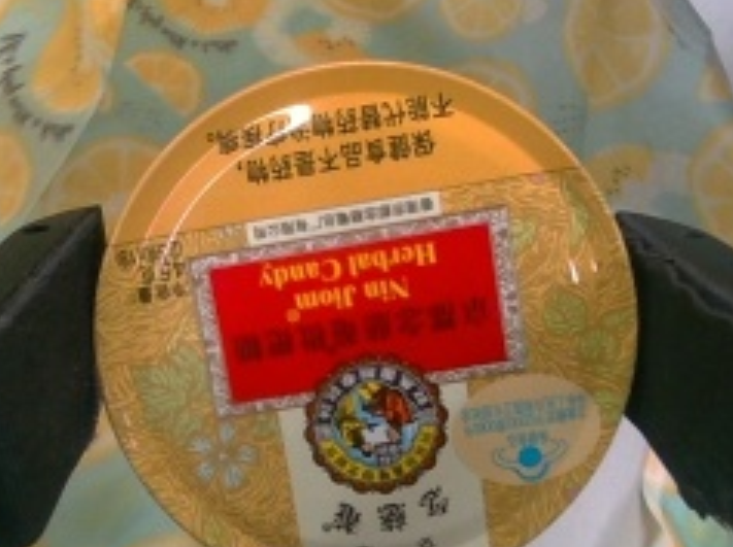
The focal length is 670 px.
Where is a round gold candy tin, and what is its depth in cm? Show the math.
Pixel: (366, 307)
Endpoints: (97, 327), (635, 327)
Size in the image = 635 − 97 = 538 px
Real size ≈ 6.2 cm
Distance from the camera = focal length × real size ÷ size in the image = 670 × 6.2 ÷ 538 = 7.7 cm
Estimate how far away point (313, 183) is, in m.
0.074
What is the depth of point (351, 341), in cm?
7.4
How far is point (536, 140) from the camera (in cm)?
7.5
